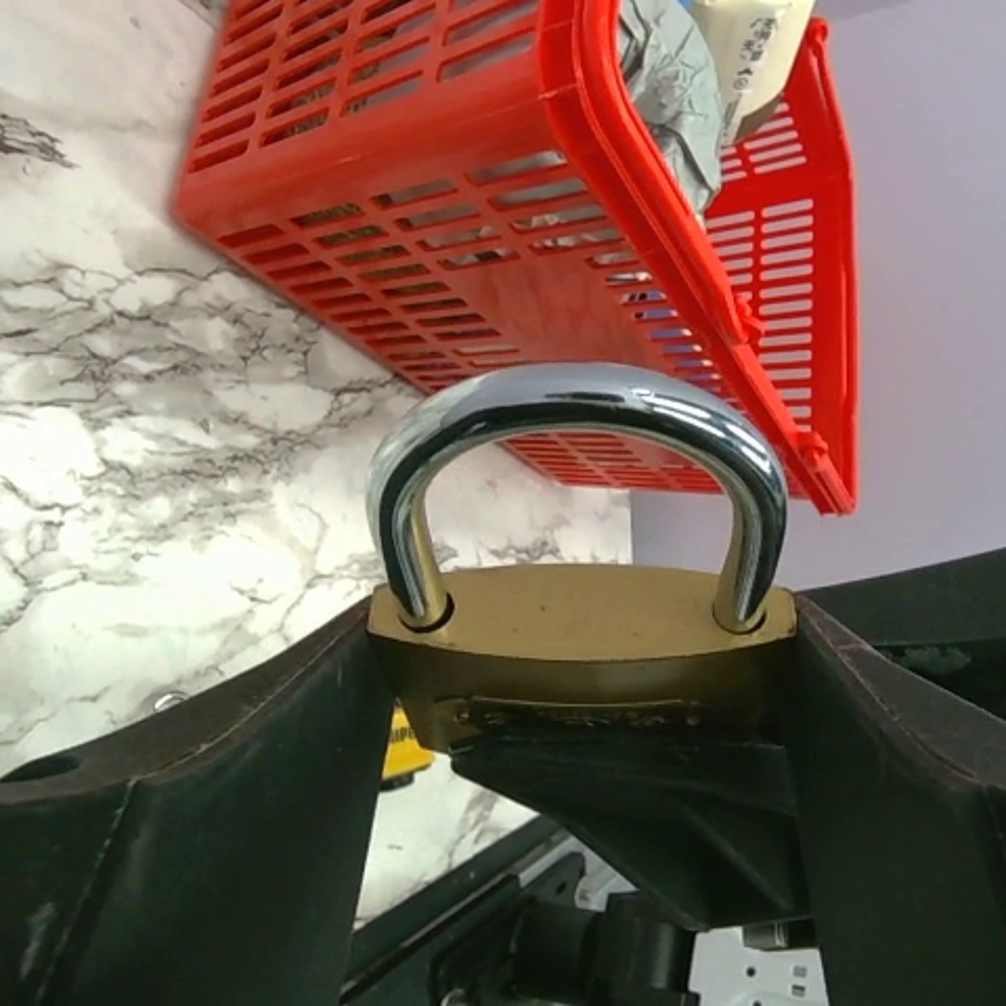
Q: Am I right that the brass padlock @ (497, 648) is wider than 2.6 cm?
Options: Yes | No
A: Yes
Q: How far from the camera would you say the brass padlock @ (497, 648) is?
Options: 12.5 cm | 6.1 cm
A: 12.5 cm
